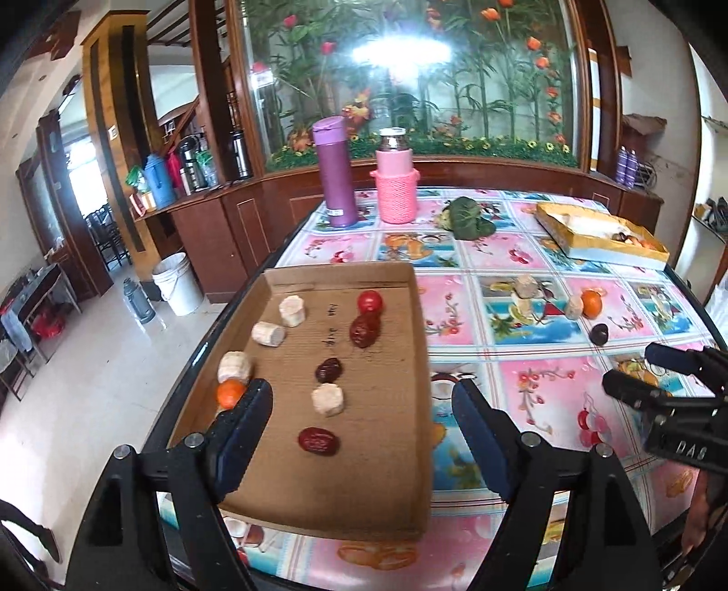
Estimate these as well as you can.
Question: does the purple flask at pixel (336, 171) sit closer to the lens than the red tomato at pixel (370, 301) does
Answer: No.

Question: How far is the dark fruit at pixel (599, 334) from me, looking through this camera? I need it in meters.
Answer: Close to 0.233 meters.

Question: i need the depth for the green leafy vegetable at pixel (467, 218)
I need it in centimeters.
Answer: About 44.9 centimeters.

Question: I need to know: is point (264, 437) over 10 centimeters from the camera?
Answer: Yes.

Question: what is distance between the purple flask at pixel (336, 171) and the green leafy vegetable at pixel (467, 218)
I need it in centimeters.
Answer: The distance is about 25.7 centimeters.

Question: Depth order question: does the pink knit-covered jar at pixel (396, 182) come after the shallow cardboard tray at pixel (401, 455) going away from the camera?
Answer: Yes.

